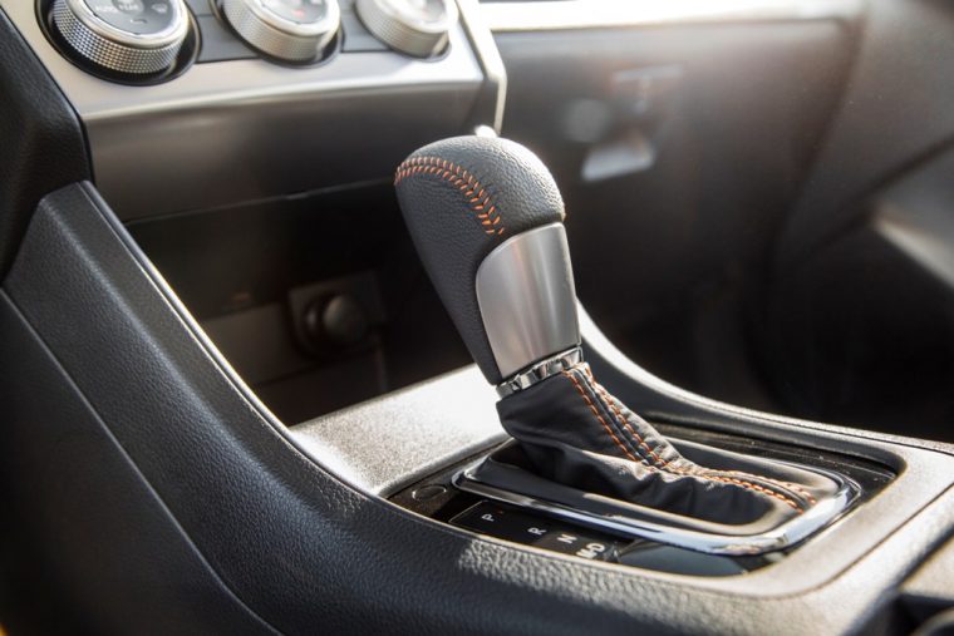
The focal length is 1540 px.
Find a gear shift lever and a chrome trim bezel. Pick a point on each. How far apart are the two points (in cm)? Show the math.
Gear shift lever: at (542, 355), depth ≈ 56.1 cm
Chrome trim bezel: at (677, 533), depth ≈ 52.6 cm
Difference in the image plane ≈ 7.5 cm
Depth difference = 56.1 - 52.6 = 3.5 cm
Distance = sqrt(difference in the image plane^2 + depth difference^2) = sqrt(7.5^2 + 3.5^2) = 8.3 cm
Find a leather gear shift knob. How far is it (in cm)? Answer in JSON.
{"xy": [492, 247], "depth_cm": 54.8}
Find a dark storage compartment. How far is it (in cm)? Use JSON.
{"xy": [309, 296], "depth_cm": 80.1}
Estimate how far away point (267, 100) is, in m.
0.639
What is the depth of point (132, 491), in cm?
58.4
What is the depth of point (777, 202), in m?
1.074
